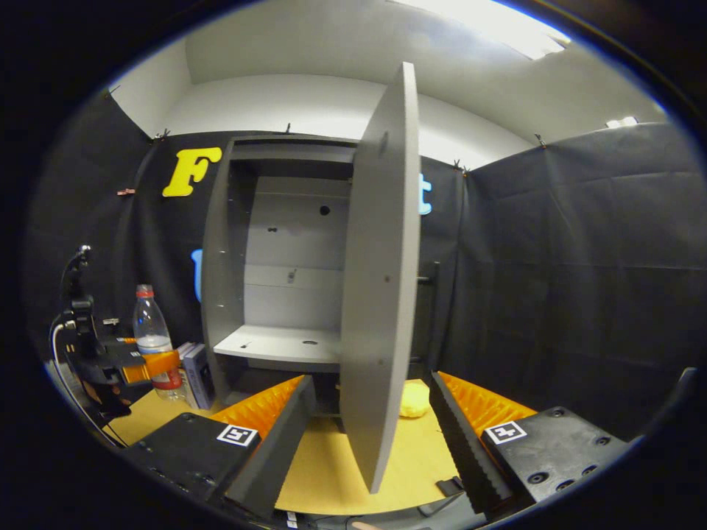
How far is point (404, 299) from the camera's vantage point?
18.8 cm

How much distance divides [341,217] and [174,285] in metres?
0.780

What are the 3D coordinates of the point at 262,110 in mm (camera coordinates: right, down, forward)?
(-560, -1035, 1032)

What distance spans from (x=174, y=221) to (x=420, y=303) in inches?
49.82

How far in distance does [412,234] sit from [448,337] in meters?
1.205

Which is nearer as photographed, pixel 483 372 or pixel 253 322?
pixel 253 322

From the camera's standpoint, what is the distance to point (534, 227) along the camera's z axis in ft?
2.599

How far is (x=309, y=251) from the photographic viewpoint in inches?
30.37

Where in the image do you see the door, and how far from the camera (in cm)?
(377, 294), 25.3 cm

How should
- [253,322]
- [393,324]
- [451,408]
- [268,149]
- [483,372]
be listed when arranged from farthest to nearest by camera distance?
[483,372] > [253,322] > [268,149] > [393,324] > [451,408]

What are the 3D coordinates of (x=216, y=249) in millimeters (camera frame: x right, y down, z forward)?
(-344, -47, 522)

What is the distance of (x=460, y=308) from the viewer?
115.2cm

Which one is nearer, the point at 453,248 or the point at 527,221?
the point at 527,221

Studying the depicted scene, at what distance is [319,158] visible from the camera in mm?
583

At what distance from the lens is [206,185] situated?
0.857m

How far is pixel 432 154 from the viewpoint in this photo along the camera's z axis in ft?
4.182

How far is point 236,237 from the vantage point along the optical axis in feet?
2.112

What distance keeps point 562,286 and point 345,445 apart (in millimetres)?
970
